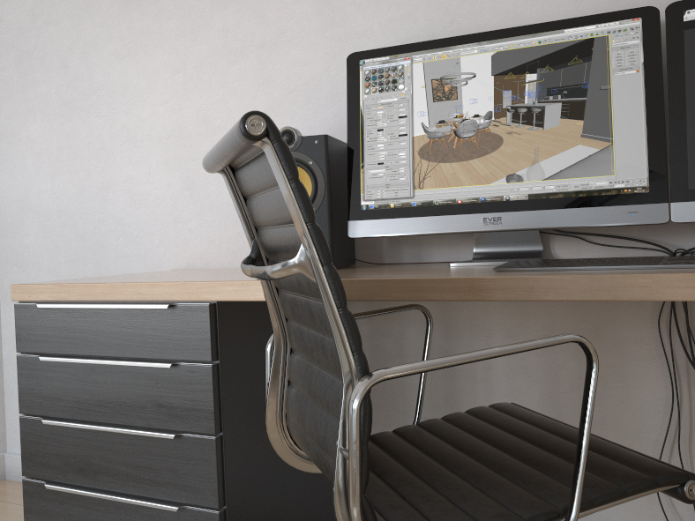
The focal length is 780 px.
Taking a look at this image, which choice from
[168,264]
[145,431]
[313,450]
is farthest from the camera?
[168,264]

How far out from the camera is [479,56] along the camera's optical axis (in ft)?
5.89

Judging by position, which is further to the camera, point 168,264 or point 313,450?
point 168,264

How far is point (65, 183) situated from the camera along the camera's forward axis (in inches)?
104

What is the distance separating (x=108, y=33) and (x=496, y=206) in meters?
1.50

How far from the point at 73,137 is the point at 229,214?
71cm

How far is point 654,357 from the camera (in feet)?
5.85

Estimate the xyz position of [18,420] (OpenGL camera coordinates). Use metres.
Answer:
(-1.20, -0.58, -2.82)

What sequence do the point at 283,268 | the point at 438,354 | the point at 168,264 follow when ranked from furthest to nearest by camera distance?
the point at 168,264 → the point at 438,354 → the point at 283,268

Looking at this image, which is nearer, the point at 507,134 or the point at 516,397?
the point at 507,134

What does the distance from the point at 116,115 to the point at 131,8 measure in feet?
1.14

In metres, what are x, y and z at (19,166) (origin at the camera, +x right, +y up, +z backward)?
(-1.18, 0.34, -2.76)

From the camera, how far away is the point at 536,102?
1737 millimetres

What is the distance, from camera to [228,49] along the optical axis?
230 centimetres

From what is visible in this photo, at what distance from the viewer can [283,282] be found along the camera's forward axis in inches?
51.9

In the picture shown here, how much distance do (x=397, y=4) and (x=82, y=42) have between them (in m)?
1.16

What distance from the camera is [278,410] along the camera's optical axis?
56.4 inches

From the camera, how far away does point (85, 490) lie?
1812 millimetres

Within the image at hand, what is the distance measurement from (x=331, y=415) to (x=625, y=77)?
1.01m

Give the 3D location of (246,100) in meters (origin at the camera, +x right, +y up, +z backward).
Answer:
(-0.30, 0.47, -2.28)

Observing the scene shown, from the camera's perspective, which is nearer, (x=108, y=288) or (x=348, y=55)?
(x=108, y=288)

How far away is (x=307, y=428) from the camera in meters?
1.27

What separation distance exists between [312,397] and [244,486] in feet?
1.82
